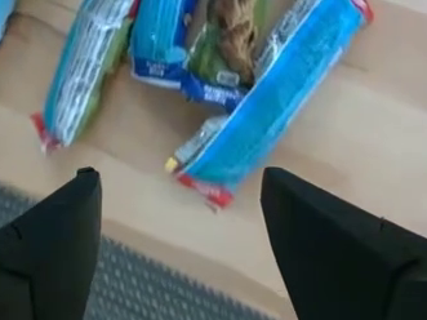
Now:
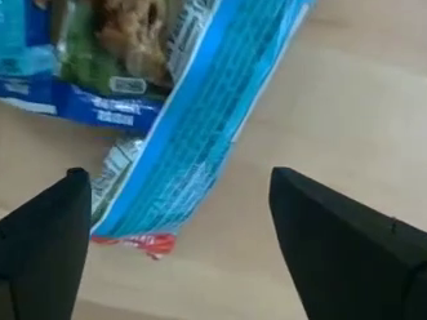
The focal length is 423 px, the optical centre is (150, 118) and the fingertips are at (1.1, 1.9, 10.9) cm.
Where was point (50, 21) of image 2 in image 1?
[187, 34]
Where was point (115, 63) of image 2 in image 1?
[224, 63]
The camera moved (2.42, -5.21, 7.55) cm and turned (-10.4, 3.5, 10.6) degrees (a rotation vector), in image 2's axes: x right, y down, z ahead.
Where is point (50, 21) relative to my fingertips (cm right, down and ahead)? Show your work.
In image 1: (187, 34)
Lens distortion: small
With the camera's turn undone = (187, 34) rotated by (10.4, -3.5, -10.6) degrees = (138, -52)
Parallax in x = 138 - 50 = 88 px
Pixels from centre = 138 - 150 = -12 px
Depth = (focal length * move right - pixels from centre * move ahead) / parallax = (423 * 2.42 - (-12) * 7.55) / 88 = (1023.66 - (-90.6)) / 88 = 1114.26 / 88 = 12.7 cm
Right of the camera = (x - centre x) * depth / focal length = (50 - 150) * 12.7 / 423 = -3.0 cm
Down from the camera = (y - centre y) * depth / focal length = (21 - 118) * 12.7 / 423 = -2.9 cm
Offset = (right, down, depth) - fingertips = (-3.0, -2.9, 12.7) - (1.1, 1.9, 10.9) = (-4.1, -4.8, 1.8) cm
Would the fingertips close on that exact spot? no
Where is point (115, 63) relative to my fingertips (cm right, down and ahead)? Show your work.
In image 1: (224, 63)
Lens distortion: small
With the camera's turn undone = (224, 63) rotated by (10.4, -3.5, -10.6) degrees = (181, -28)
Parallax in y = -28 - 63 = -91 px
Pixels from centre = -28 - 118 = -146 px
Depth = (focal length * move down - pixels from centre * move ahead) / parallax = (423 * (-5.21) - (-146) * 7.55) / (-91) = (-2203.83 - (-1102.3)) / (-91) = -1101.53 / (-91) = 12.1 cm
Right of the camera = (x - centre x) * depth / focal length = (115 - 150) * 12.1 / 423 = -1.0 cm
Down from the camera = (y - centre y) * depth / focal length = (63 - 118) * 12.1 / 423 = -1.6 cm
Offset = (right, down, depth) - fingertips = (-1.0, -1.6, 12.1) - (1.1, 1.9, 10.9) = (-2.1, -3.5, 1.2) cm
Would the fingertips close on that exact spot? no
